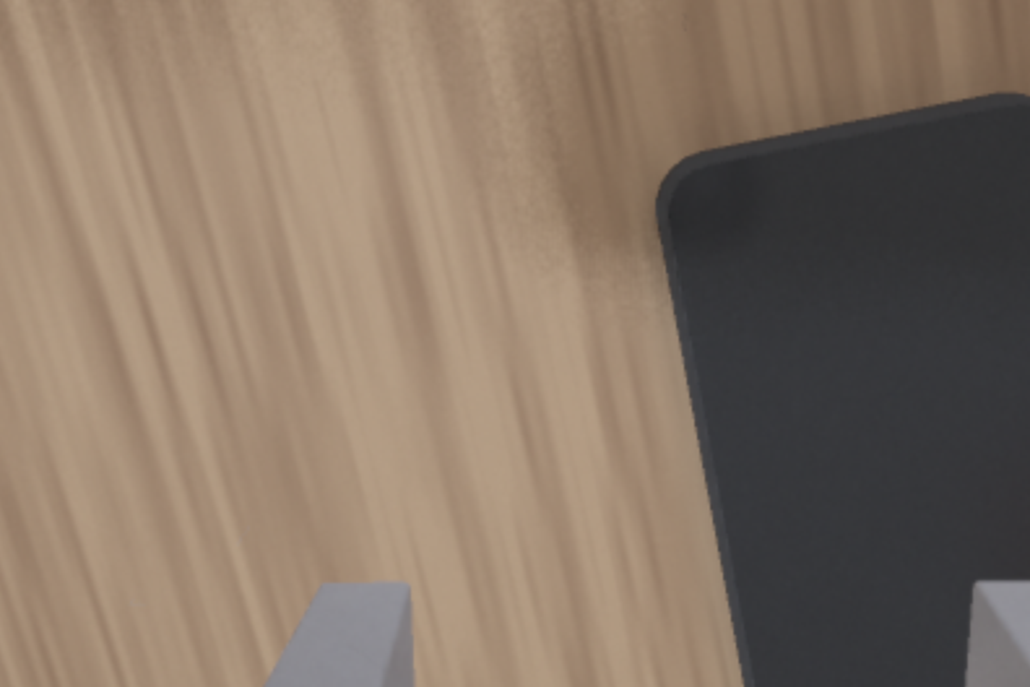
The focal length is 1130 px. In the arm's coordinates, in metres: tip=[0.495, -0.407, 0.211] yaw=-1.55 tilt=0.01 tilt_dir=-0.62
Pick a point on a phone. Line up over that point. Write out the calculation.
Phone: at (885, 443)
Going straight down, the gripper lands at: (626, 318)
Gap right in the picture: about 0.050 m
Gap up in the picture: about -0.023 m
Picture right, in the arm's axes = (cos(yaw), sin(yaw)) = (cos(-1.55), sin(-1.55)) = (0.021, -1.000)
Picture up, in the arm's axes = (-sin(yaw), cos(yaw)) = (1.000, 0.021)
Move = gap right * picture right + gap up * picture up = 0.050 * (0.021, -1.000) + (-0.023) * (1.000, 0.021) = (-0.022, -0.050) m
Goal = tip + move = (0.495, -0.407) + (-0.022, -0.050) = (0.473, -0.457) m
Length of the move = sqrt((-0.022)^2 + (-0.050)^2) = 0.055 m
Already lined up (within 0.02 m)? 0.055 >= 0.02, so no
